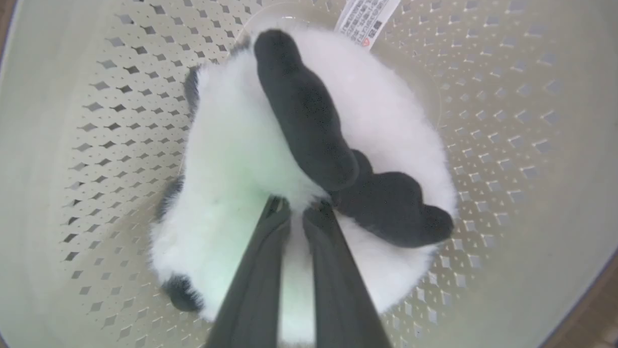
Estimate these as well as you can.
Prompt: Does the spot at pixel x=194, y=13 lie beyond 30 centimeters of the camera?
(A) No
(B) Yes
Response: A

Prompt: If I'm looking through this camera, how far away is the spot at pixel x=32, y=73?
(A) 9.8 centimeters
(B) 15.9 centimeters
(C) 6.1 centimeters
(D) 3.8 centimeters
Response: A

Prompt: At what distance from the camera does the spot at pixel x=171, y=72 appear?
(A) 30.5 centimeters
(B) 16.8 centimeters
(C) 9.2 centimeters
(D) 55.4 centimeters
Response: B

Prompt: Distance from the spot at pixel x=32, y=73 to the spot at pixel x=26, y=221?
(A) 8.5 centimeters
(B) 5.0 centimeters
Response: A

